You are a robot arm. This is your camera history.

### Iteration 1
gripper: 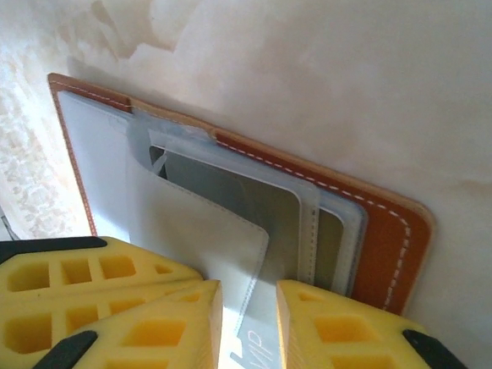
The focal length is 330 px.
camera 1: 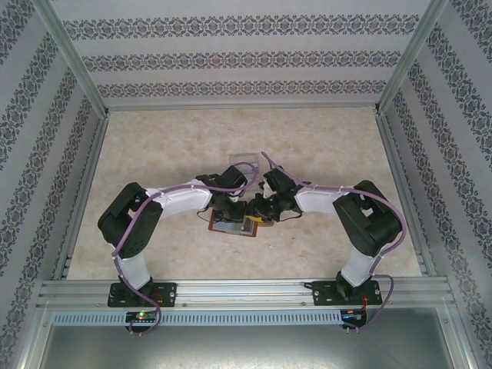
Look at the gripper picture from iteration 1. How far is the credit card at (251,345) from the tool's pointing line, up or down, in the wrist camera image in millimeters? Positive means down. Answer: +35

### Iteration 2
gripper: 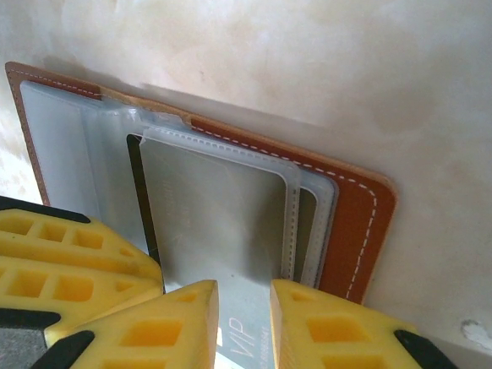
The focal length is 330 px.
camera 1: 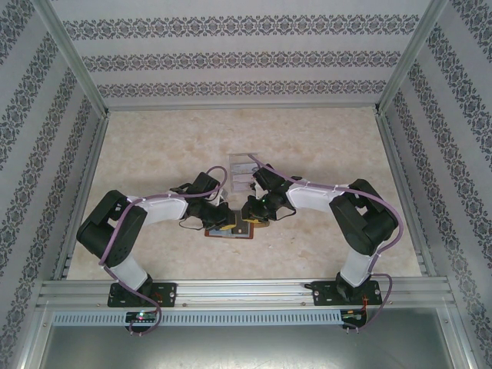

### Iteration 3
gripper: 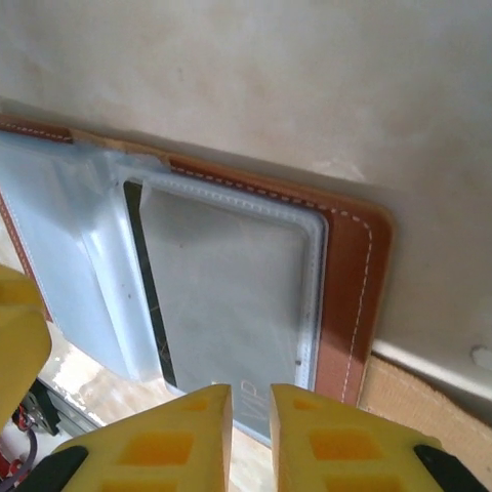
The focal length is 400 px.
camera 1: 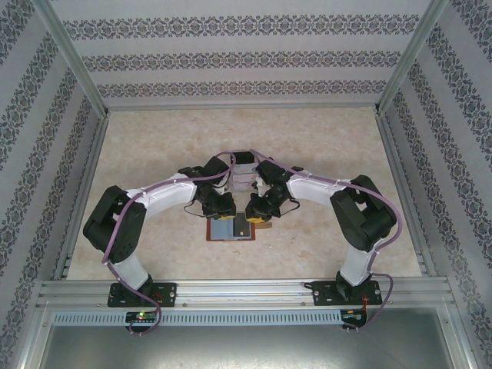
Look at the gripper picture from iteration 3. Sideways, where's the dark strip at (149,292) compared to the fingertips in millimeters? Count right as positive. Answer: -32
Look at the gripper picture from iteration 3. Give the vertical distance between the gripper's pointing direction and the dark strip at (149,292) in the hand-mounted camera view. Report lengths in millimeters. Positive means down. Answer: -4
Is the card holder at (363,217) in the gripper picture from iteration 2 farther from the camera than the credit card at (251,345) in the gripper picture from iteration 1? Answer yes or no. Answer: no
